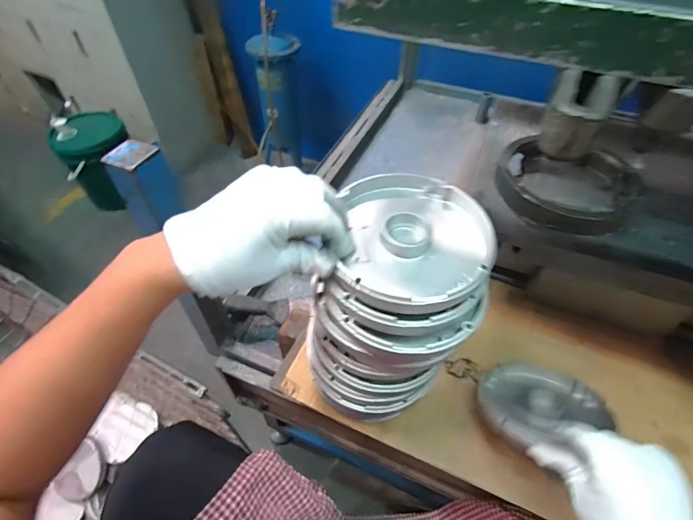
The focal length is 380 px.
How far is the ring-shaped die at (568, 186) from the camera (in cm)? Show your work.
Edge pixels: (496, 169), (637, 201)
Actual size ~ 18.0 cm
Apparent size = sqrt((637 - 496)**2 + (201 - 169)**2) = 145 px
Distance from the camera = focal length * actual size / apparent size = 380 * 18.0 / 145 = 47.2 cm
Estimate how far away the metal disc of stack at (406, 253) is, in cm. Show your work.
Edge pixels: (337, 265), (493, 264)
Actual size ~ 13.2 cm
Apparent size = sqrt((493 - 337)**2 + (265 - 264)**2) = 156 px
Distance from the camera = focal length * actual size / apparent size = 380 * 13.2 / 156 = 32.2 cm
